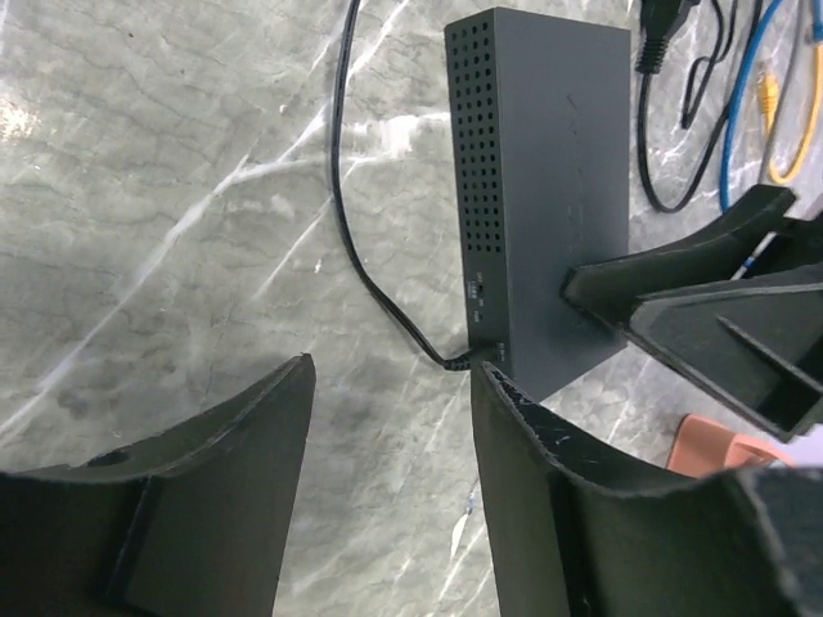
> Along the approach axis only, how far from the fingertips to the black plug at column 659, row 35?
~21.9 cm
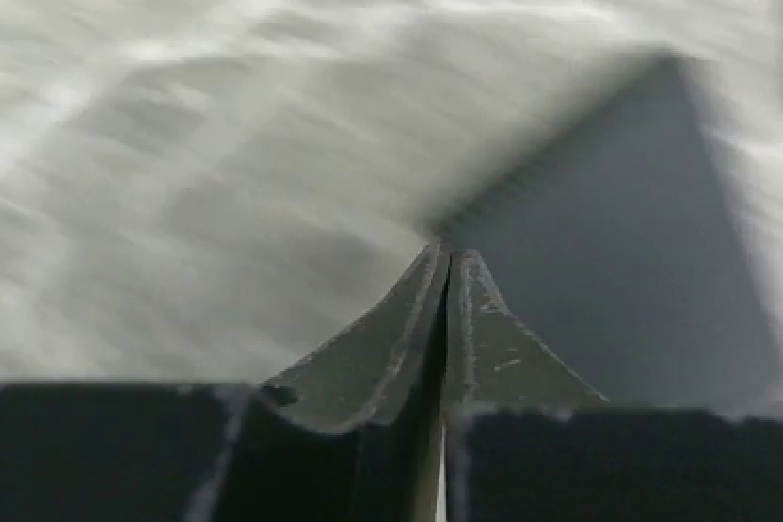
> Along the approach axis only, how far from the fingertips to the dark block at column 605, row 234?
~5.1 cm
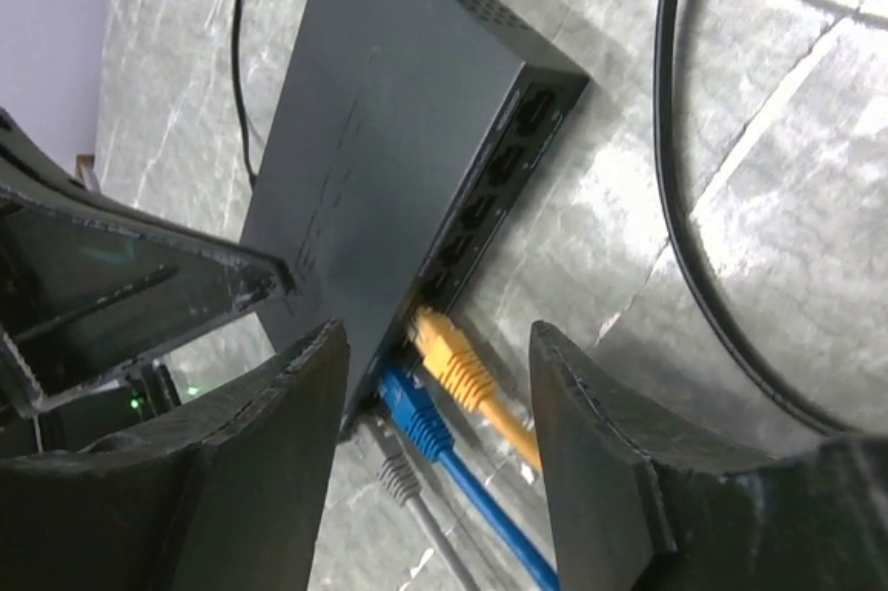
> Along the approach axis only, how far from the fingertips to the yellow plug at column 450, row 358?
~1.0 cm
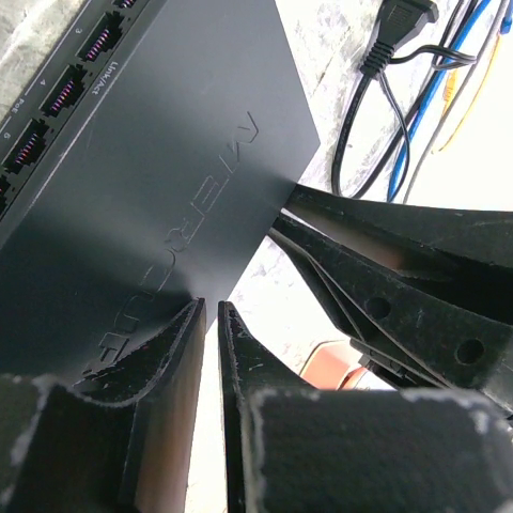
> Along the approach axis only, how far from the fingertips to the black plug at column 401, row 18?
~15.1 cm
